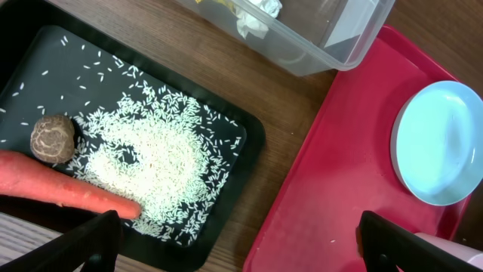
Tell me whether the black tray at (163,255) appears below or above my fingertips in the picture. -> The black tray at (163,255) appears below the fingertips in the picture.
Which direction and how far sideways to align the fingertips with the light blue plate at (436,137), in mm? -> About 304 millimetres right.
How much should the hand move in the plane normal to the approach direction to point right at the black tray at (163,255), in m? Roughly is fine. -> It's 0.09 metres left and 0.17 metres down in the gripper's frame.
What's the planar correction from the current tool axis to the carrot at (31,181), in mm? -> In the gripper's frame, pointing the fingers straight at the carrot at (31,181) calls for a shift of 195 millimetres left and 64 millimetres down.
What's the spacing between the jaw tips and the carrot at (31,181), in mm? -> 233 millimetres away.
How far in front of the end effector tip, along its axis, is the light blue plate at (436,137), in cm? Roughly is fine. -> I'd say 27 centimetres.
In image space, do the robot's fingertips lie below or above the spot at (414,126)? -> The robot's fingertips appear below the spot at (414,126) in the picture.
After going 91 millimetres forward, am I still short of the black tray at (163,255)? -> yes
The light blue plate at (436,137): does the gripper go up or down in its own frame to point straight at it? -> Move down.
